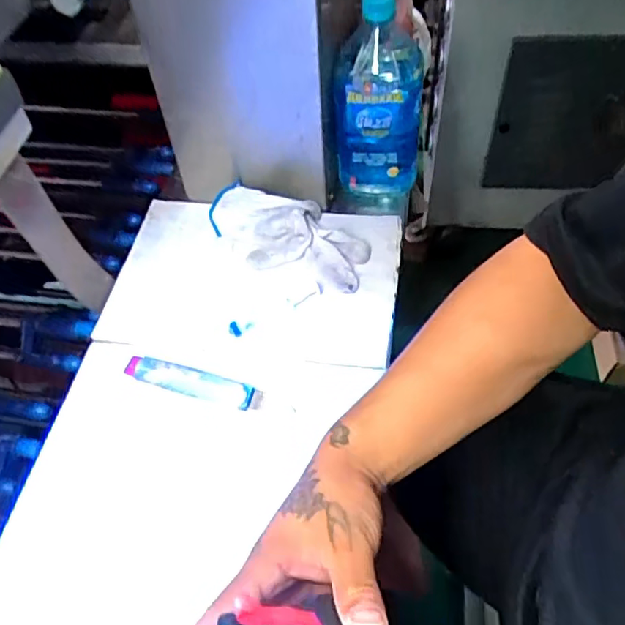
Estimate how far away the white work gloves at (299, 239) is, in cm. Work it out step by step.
Opposite edges: (215, 198), (363, 264)
True span: about 17.5 cm
Span in pixels = sqrt((363 - 215)^2 + (264 - 198)^2) = 162 px
Focal length: about 580 px
Depth = focal length * true span / span in pixels = 580 * 17.5 / 162 = 62.7 cm
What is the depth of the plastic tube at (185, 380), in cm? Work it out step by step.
Opposite edges: (127, 364), (262, 402)
True span: about 13.1 cm
Span in pixels = sqrt((262 - 127)^2 + (402 - 364)^2) = 140 px
Depth = focal length * true span / span in pixels = 580 * 13.1 / 140 = 54.3 cm
